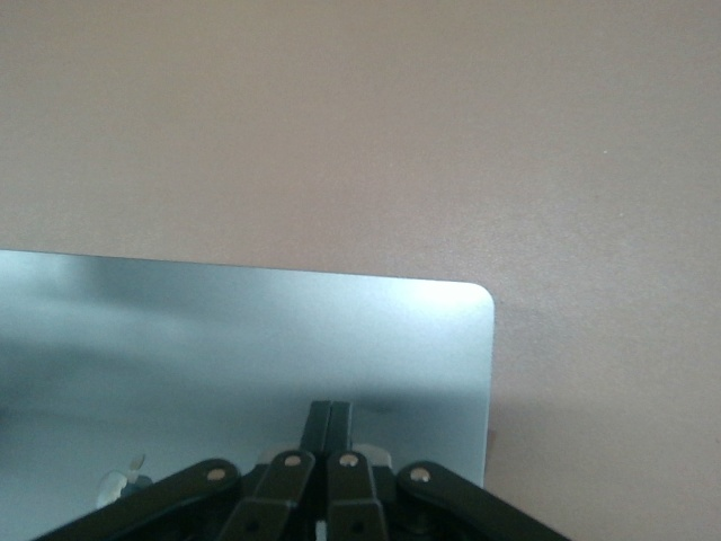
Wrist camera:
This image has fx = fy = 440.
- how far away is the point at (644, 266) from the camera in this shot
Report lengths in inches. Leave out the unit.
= 7.5
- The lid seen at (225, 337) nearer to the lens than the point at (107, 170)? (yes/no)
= Yes
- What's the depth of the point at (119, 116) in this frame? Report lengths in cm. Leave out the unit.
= 25.5
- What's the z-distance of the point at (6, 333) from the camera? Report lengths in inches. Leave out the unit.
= 9.2
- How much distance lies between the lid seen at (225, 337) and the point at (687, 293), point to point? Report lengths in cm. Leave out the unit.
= 20.9
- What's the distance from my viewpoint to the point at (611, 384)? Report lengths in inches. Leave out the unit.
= 7.3
